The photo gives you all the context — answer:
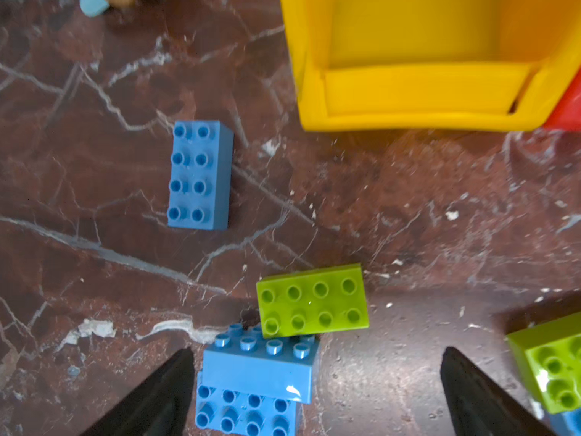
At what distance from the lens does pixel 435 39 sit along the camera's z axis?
149 mm

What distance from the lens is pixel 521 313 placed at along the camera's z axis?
138 mm

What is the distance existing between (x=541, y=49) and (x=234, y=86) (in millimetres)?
172

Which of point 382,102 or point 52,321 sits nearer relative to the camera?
point 382,102

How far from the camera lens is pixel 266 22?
7.12 inches

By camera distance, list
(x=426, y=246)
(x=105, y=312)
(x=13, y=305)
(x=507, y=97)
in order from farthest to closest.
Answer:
(x=13, y=305), (x=105, y=312), (x=426, y=246), (x=507, y=97)

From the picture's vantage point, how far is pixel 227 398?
16.2 cm

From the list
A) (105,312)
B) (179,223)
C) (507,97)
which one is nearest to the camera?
(507,97)

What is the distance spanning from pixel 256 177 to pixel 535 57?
160mm

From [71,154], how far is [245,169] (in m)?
0.146

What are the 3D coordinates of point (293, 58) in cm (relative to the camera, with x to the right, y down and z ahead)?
(0.2, -6.8, 11.8)

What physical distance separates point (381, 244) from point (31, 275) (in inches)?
10.76

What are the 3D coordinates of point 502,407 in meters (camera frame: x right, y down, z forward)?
(0.054, 0.045, 0.060)

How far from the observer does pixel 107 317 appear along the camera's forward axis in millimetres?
209

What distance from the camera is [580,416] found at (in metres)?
0.116

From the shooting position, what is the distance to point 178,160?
0.175 metres

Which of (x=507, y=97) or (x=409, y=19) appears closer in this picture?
(x=507, y=97)

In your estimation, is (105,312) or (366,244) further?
(105,312)

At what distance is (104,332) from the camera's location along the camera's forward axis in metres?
0.209

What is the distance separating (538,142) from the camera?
13.6cm

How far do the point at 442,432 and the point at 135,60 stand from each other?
31.8cm

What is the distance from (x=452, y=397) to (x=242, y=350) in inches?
4.40

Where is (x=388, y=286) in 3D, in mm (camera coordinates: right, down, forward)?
(63, 40, 157)
